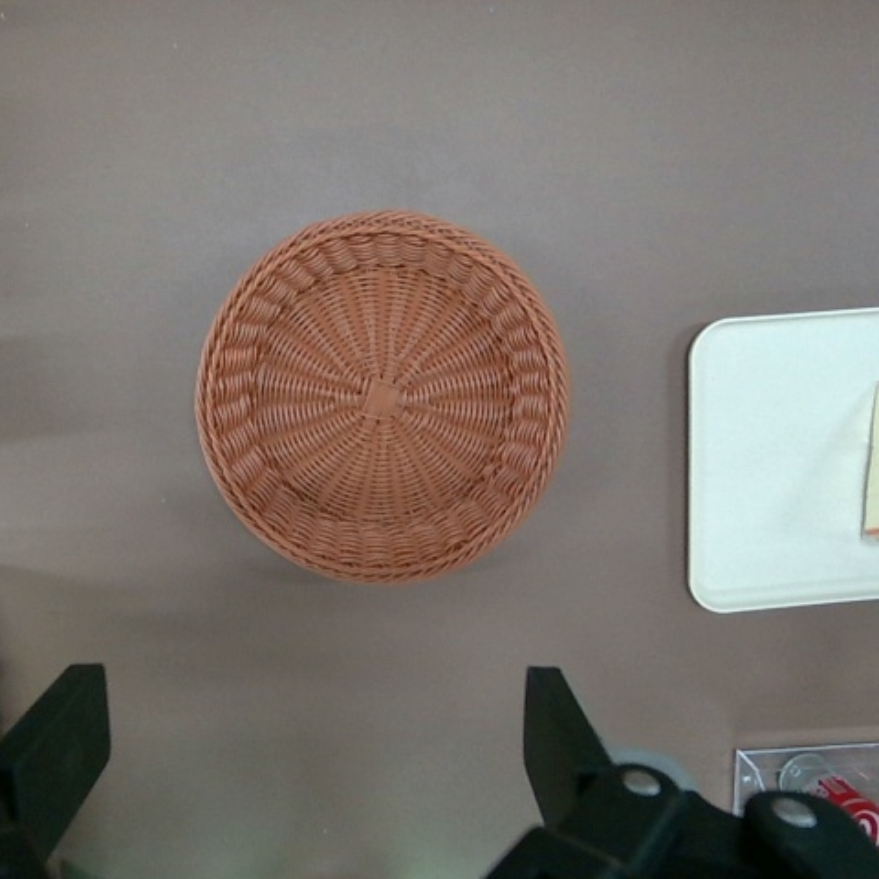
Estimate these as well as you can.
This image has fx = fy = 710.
Prompt: What side-to-side motion aligns the claw with the round reddish-brown basket at column 383, row 394? Use millimeters.
Response: 22 mm to the right

Prompt: From what the wrist cam shows, up or down to be dead-on the round reddish-brown basket at column 383, row 394?
Response: up

Prompt: Teleop check — nudging the hand 200 mm forward, would it still be short of the round reddish-brown basket at column 383, row 394?
Response: yes

